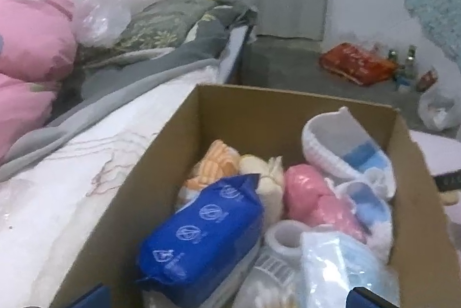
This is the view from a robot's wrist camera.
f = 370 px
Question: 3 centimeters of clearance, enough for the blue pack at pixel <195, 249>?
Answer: no

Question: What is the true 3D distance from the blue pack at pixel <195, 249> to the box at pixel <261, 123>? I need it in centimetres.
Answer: 19

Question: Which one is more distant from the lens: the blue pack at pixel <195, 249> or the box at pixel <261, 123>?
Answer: box

